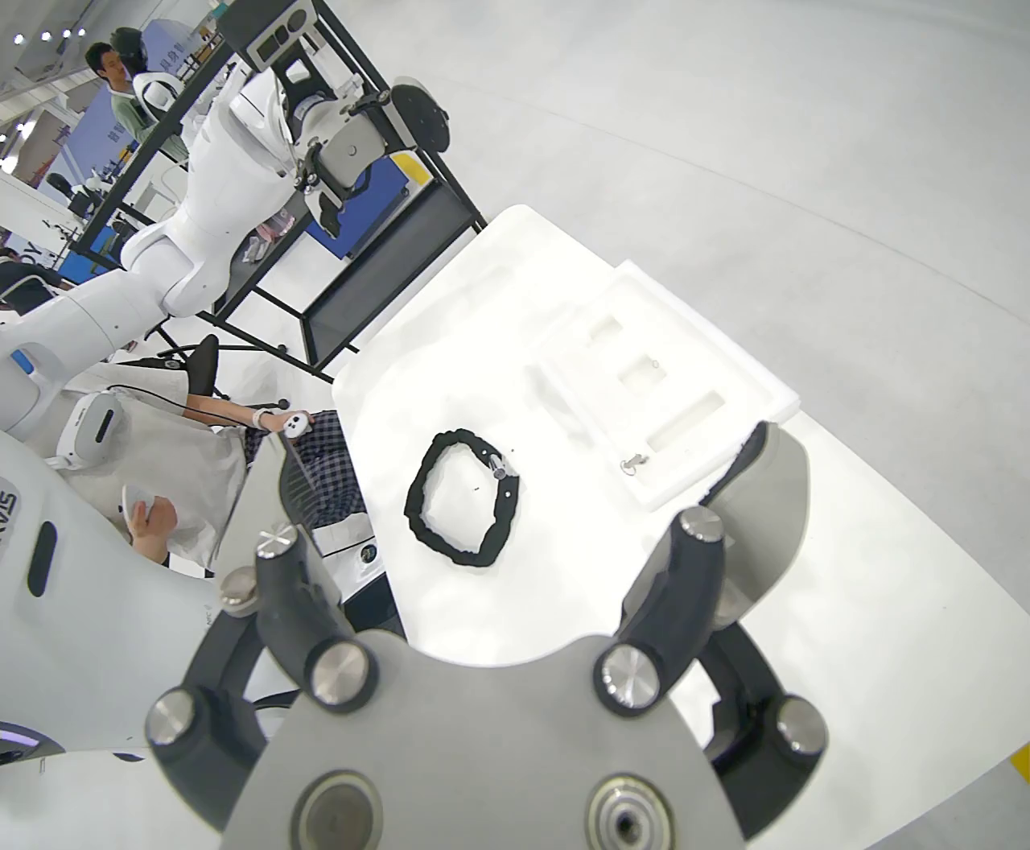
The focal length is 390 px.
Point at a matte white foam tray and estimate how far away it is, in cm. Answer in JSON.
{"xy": [648, 376], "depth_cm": 50.1}
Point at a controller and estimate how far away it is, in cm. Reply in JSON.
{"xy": [298, 423], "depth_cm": 97.0}
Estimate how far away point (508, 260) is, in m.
0.752
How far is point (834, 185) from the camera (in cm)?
107.6
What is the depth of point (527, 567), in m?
0.520
